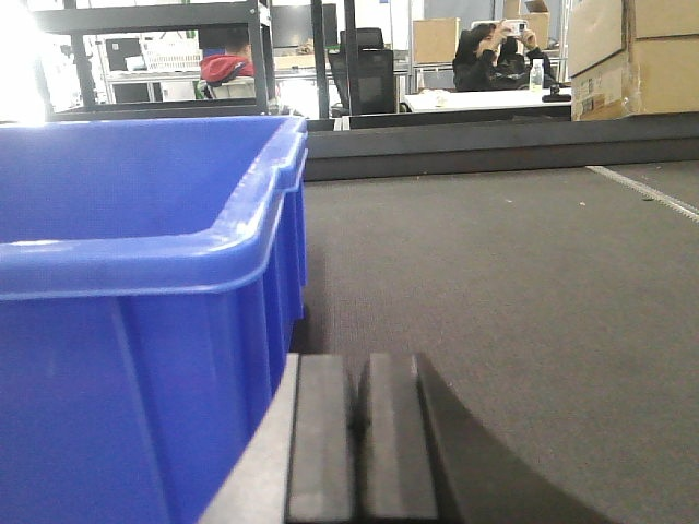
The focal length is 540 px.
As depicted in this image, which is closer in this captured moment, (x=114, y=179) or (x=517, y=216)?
(x=114, y=179)

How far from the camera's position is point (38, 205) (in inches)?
19.96

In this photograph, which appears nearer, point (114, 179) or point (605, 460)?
point (605, 460)

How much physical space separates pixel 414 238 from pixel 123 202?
33.3cm

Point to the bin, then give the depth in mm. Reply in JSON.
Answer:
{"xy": [141, 285], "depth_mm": 172}

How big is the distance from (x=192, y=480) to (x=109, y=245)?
0.357 ft

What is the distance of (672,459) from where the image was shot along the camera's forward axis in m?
0.298

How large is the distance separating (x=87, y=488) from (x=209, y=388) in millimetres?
73

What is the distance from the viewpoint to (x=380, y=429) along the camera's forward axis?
88 millimetres

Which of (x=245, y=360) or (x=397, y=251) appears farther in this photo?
(x=397, y=251)

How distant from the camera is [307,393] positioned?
3.84 inches

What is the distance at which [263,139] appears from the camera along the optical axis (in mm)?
489

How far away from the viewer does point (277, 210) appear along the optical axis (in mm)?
247

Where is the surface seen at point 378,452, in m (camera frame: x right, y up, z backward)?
(0.004, -0.032, -0.084)

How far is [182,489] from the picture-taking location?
225 mm

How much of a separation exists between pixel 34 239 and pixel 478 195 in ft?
1.965

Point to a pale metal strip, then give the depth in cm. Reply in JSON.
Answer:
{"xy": [647, 191], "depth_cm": 80.4}

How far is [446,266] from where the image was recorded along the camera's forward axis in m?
0.577

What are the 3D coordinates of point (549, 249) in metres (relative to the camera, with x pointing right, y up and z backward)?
(0.223, -0.007, -0.608)
